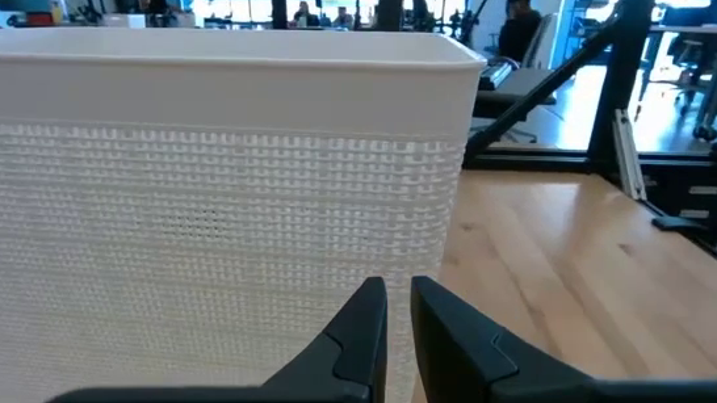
### What's the range from the camera to the point at [679, 343]?
33.9 centimetres.

### What's the z-distance of the point at [180, 155] from the camera?
16.6 centimetres.

### Which one is farther, camera-wise: the point at [615, 169] or the point at [93, 67]?
The point at [615, 169].

